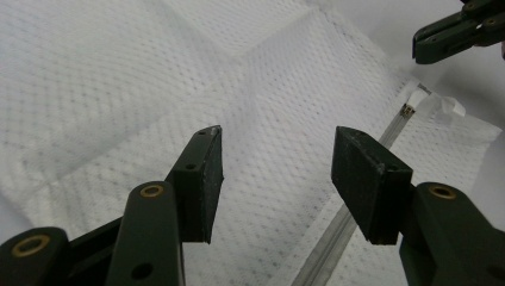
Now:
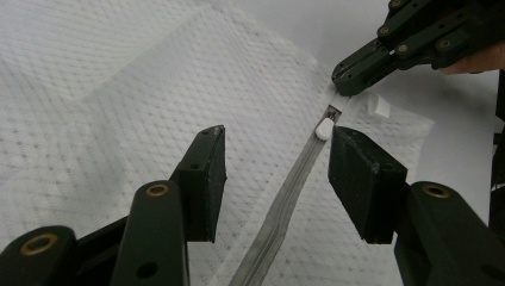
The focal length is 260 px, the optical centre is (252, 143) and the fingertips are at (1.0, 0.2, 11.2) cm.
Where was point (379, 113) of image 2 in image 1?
[455, 112]
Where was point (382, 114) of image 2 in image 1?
[459, 113]
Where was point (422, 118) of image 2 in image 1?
[490, 125]
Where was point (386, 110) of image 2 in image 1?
[462, 110]
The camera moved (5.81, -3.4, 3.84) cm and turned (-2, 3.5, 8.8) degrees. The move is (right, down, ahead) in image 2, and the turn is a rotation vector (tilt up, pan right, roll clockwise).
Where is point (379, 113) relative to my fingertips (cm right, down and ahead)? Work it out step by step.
In image 1: (455, 112)
Lens distortion: small
With the camera's turn undone = (455, 112) rotated by (2, -3.5, -8.8) degrees = (424, 76)
Shift in x = 424 - 379 = 45 px
Pixels from centre = 424 - 252 = 172 px
Depth = (focal length × move right - pixels from centre × move ahead) / shift = (260 × 5.81 - 172 × 3.84) / 45 = (1510.6 - 660.48) / 45 = 850.12 / 45 = 18.9 cm
Right of the camera = (x - centre x) × depth / focal length = (379 - 252) × 18.9 / 260 = 9.2 cm
Down from the camera = (y - centre y) × depth / focal length = (113 - 143) × 18.9 / 260 = -2.2 cm
Offset = (right, down, depth) - fingertips = (9.2, -2.2, 18.9) - (1.0, 0.2, 11.2) = (8.2, -2.4, 7.7) cm
Between the fingers? no
